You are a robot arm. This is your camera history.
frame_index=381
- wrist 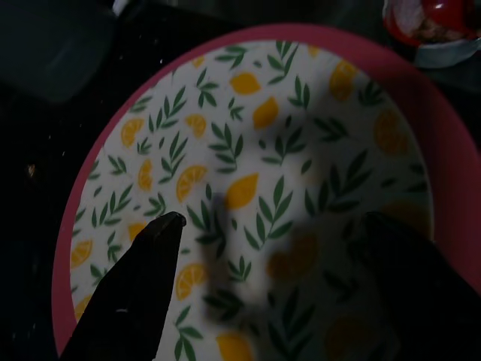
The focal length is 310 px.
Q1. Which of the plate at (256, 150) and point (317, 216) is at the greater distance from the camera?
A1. The plate at (256, 150)

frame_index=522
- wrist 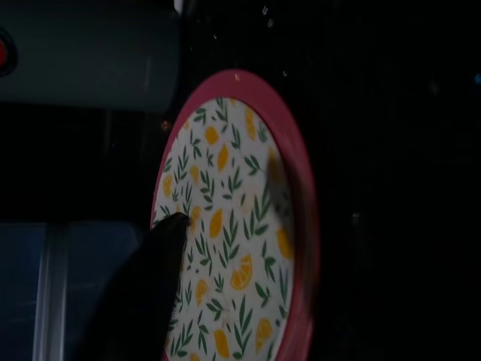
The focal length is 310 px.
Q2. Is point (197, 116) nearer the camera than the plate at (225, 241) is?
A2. No

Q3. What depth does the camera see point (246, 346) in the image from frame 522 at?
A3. 0.156 meters

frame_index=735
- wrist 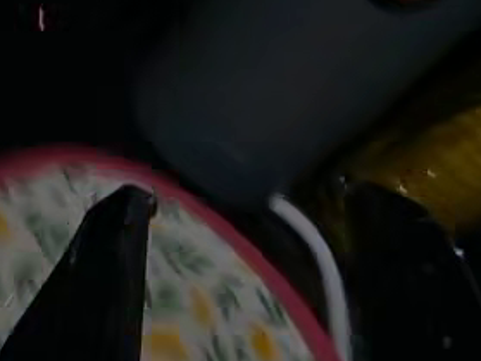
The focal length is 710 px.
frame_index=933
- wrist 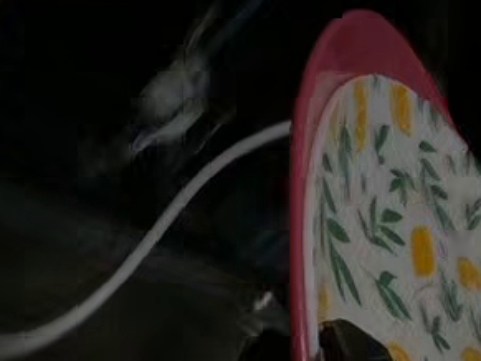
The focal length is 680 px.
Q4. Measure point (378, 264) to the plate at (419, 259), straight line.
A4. 0.025 meters

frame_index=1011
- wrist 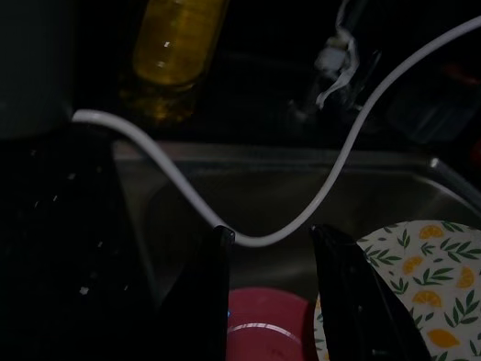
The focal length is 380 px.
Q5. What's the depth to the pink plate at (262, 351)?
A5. 0.378 meters

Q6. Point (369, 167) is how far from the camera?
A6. 0.522 meters

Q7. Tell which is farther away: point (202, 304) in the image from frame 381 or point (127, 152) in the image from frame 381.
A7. Point (127, 152) in the image from frame 381

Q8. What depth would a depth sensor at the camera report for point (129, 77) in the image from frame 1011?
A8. 0.363 meters

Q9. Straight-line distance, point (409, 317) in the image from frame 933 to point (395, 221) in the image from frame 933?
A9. 0.025 meters

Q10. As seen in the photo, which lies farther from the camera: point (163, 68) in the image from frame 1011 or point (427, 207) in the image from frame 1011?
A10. Point (427, 207) in the image from frame 1011

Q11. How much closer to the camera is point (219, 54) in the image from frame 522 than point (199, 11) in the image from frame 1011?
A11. 0.108 meters

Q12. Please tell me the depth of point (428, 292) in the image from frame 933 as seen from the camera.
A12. 0.178 meters

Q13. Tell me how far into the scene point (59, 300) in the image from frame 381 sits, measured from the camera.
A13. 0.160 meters

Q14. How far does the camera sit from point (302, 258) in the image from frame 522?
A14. 0.121 meters

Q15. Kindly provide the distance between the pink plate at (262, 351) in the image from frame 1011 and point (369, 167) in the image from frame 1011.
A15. 0.287 meters

